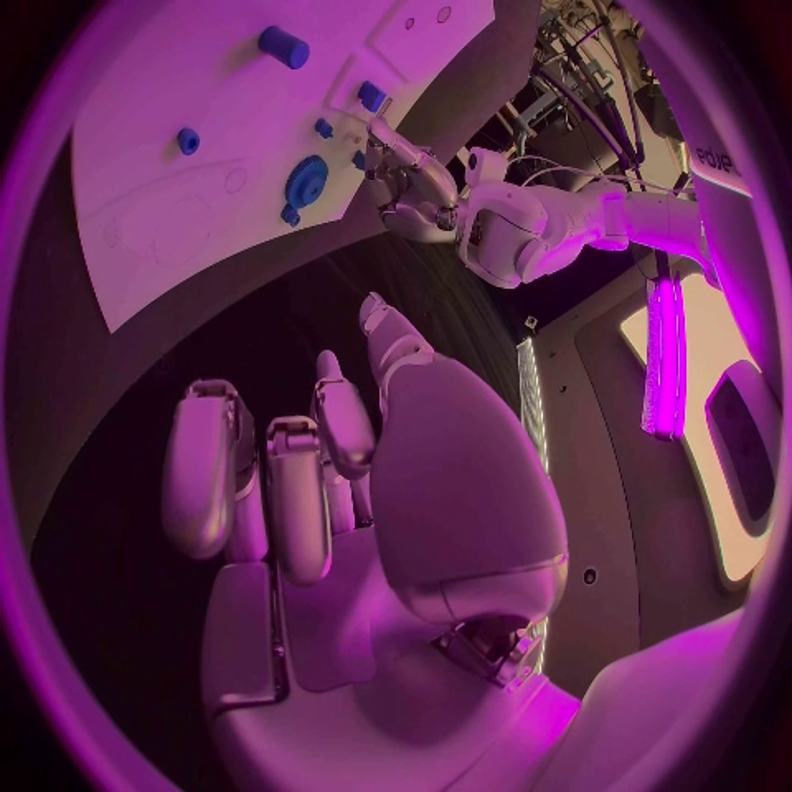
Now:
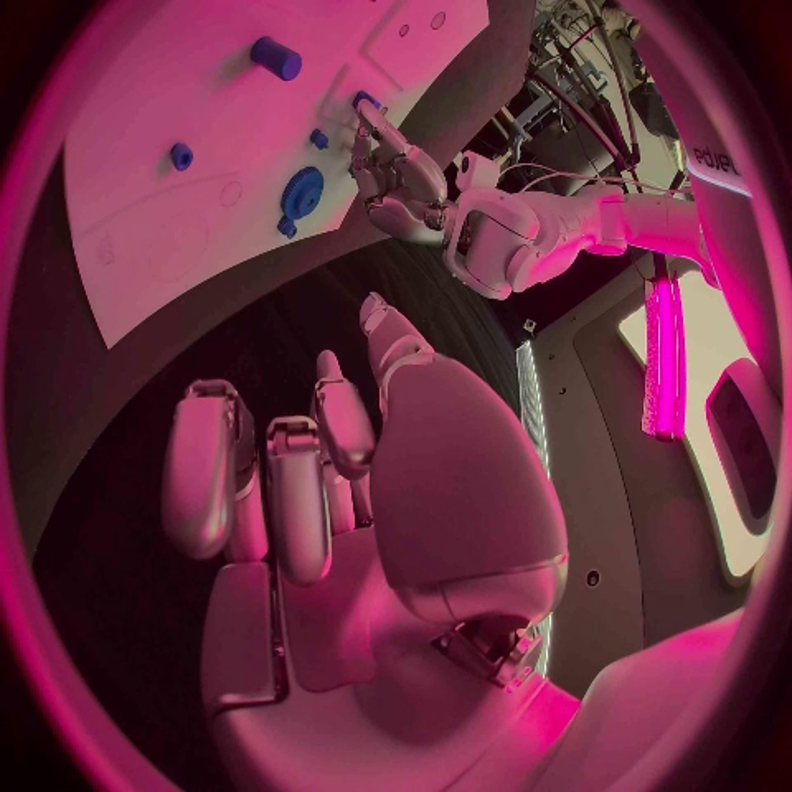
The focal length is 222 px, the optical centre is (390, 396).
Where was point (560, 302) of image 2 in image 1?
[562, 300]
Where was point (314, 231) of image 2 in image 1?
[317, 220]
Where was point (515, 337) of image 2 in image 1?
[517, 333]
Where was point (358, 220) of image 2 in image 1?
[362, 211]
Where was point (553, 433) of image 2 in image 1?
[553, 431]
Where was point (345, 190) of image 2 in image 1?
[349, 180]
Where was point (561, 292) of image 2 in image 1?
[564, 290]
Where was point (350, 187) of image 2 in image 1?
[354, 177]
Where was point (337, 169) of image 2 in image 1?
[341, 159]
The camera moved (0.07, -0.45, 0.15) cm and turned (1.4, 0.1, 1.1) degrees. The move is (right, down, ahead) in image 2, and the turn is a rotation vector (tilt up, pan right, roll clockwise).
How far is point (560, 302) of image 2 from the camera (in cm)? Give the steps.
In image 1: (562, 300)
Lens distortion: too large to triangulate
Estimated depth ≈ 214.6 cm
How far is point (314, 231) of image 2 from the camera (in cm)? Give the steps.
In image 1: (317, 220)
Lens distortion: too large to triangulate
Estimated depth ≈ 31.8 cm
